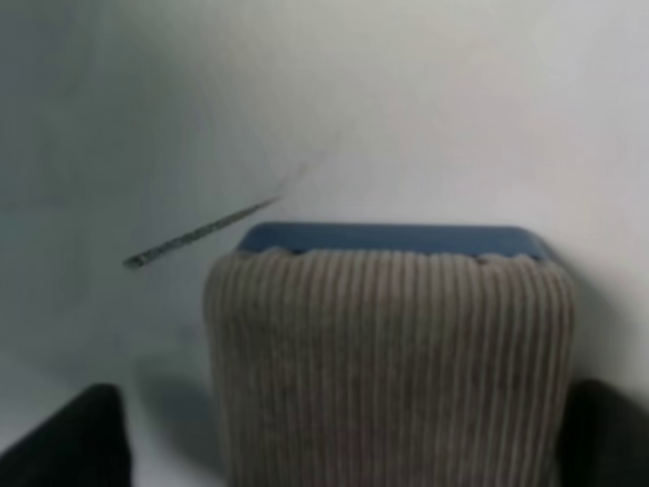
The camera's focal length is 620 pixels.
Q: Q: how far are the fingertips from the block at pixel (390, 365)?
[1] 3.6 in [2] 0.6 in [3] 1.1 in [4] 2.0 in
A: 3
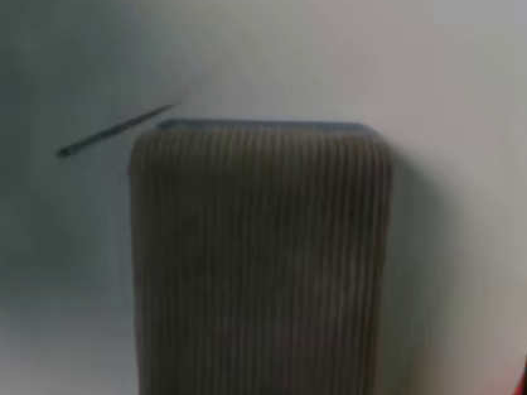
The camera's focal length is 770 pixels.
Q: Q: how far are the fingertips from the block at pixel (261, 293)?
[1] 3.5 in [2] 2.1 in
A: 2
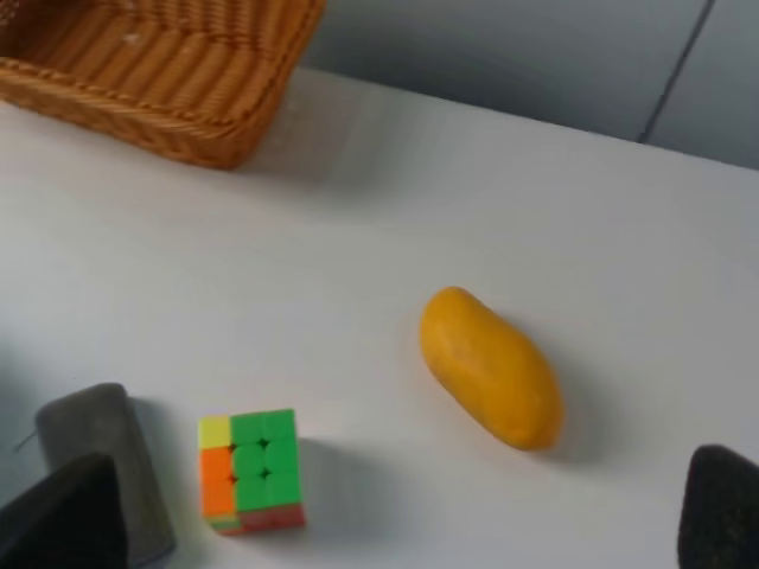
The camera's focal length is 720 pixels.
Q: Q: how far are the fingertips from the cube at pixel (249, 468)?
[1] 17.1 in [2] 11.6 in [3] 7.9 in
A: 2
